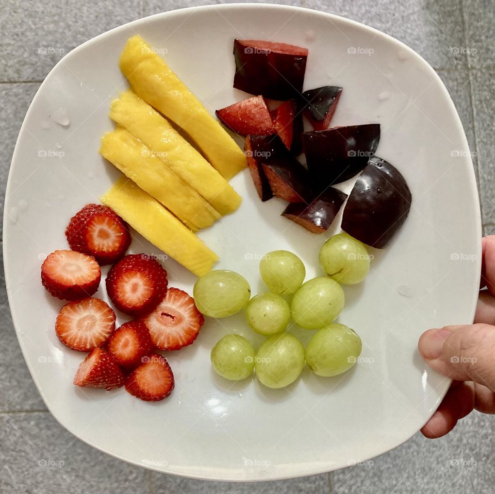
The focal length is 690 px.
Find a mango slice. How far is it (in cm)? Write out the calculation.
Location: (180, 105)
Edge pixels: (125, 46), (240, 170)
Size in the image = √((240 - 125)² + (170 - 46)²) = 169 px
True size ≈ 7.5 cm
Distance = focal length × true size / size in the image = 690 × 7.5 / 169 = 30.6 cm
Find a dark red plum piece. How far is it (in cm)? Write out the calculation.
Location: (377, 204)
Edge pixels: (366, 244), (388, 163)
Size in the image = √((388 - 366)² + (244 - 163)²) = 84 px
True size ≈ 3.7 cm
Distance = focal length × true size / size in the image = 690 × 3.7 / 84 = 30.4 cm
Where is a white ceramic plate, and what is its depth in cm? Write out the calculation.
Location: (242, 238)
Edge pixels: (173, 11), (328, 469)
Size in the image = √((328 - 173)² + (469 - 11)²) = 484 px
True size ≈ 21.7 cm
Distance = focal length × true size / size in the image = 690 × 21.7 / 484 = 30.9 cm
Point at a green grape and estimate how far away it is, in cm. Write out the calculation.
Location: (221, 293)
Edge pixels: (194, 297), (250, 289)
Size in the image = √((250 - 194)² + (297 - 289)²) = 57 px
True size ≈ 2.5 cm
Distance = focal length × true size / size in the image = 690 × 2.5 / 57 = 30.3 cm
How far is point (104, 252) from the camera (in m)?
0.307
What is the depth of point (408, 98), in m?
0.309
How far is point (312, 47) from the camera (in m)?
0.308
